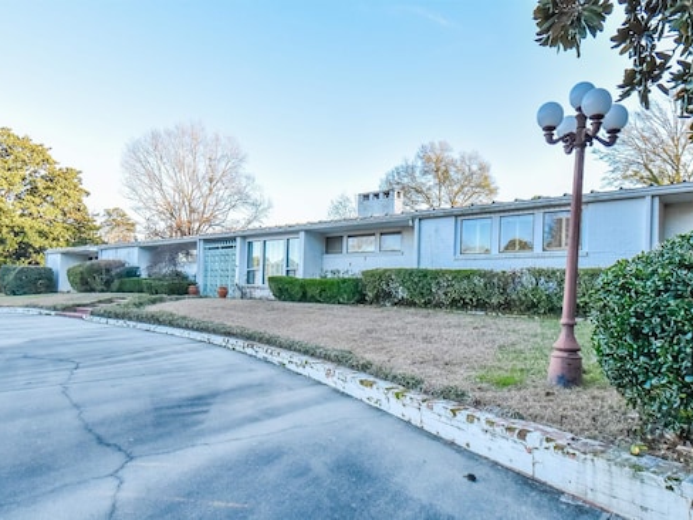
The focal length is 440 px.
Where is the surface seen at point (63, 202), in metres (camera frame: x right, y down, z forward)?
(-20.55, -4.17, 31.18)

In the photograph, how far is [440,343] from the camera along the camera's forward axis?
259 inches

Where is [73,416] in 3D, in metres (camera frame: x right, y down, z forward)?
(-2.42, 1.39, 3.81)

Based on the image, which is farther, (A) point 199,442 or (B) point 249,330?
(B) point 249,330

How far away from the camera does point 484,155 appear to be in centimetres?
2759

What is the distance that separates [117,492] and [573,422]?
2968 millimetres

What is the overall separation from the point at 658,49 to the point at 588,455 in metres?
3.67

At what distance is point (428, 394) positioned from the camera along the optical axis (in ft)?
13.3

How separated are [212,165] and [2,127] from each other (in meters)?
14.3

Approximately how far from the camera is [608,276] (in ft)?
10.1

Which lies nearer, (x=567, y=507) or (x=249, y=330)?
(x=567, y=507)

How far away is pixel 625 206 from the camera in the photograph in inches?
404

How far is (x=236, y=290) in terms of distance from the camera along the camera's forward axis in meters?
17.8

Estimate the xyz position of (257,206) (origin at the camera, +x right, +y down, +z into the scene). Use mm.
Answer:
(-6242, -3729, 30729)

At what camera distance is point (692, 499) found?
2.19m

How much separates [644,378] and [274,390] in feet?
11.6

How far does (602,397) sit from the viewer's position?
3.72 meters

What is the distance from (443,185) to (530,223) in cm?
1603

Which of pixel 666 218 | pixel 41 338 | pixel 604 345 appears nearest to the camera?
pixel 604 345

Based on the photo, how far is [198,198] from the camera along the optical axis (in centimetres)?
2924

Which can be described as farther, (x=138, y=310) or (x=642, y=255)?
(x=138, y=310)

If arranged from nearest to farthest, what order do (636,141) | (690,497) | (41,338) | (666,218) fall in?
(690,497), (41,338), (666,218), (636,141)

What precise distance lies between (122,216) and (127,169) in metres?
9.04
